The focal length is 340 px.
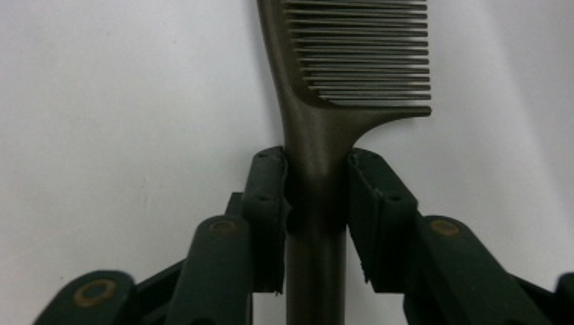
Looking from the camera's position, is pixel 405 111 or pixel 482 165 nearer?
pixel 405 111

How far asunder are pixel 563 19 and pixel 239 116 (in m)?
0.107

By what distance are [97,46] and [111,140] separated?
28 mm

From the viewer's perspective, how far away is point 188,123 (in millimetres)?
104

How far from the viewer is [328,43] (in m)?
0.080

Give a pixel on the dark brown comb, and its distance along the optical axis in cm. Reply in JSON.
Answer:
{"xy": [323, 70], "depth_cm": 8.1}

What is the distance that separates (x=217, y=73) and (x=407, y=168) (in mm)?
68

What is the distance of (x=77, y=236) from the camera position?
10.9 cm

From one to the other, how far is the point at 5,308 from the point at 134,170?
0.215 feet

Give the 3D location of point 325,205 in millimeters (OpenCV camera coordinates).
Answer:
(10, 11, 84)

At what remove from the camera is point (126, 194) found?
0.352 feet

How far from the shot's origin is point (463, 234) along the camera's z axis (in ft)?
0.215

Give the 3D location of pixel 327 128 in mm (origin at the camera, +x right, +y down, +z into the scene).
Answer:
(10, -8, 81)

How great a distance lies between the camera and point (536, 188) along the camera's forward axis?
11.3 cm

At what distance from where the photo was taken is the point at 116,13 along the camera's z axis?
9.8 cm

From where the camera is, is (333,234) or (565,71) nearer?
(333,234)

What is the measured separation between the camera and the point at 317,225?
0.084 m
